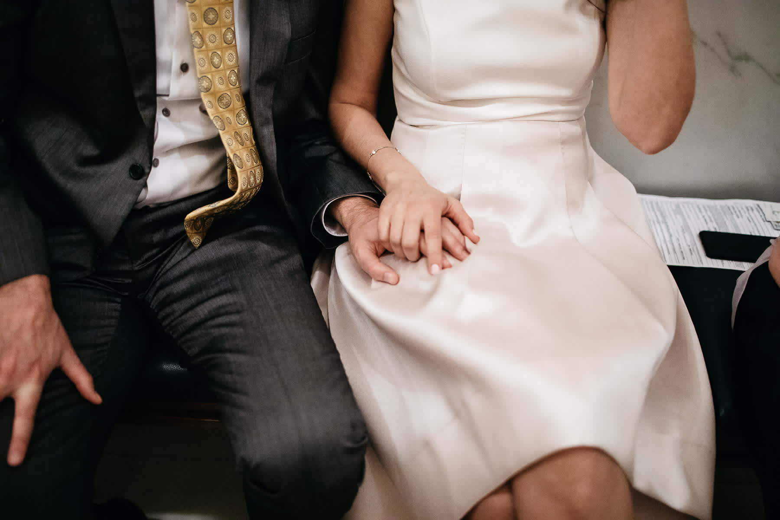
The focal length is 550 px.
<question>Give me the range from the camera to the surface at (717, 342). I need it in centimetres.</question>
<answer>75.7</answer>
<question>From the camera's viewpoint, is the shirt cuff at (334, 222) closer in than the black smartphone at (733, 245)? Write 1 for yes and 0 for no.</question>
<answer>1</answer>
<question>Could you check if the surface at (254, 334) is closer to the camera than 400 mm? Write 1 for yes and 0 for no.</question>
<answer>0</answer>
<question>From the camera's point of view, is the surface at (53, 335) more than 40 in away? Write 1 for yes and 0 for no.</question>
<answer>0</answer>
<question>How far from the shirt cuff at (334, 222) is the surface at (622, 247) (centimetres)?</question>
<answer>38.6</answer>
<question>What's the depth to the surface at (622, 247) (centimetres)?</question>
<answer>69.2</answer>
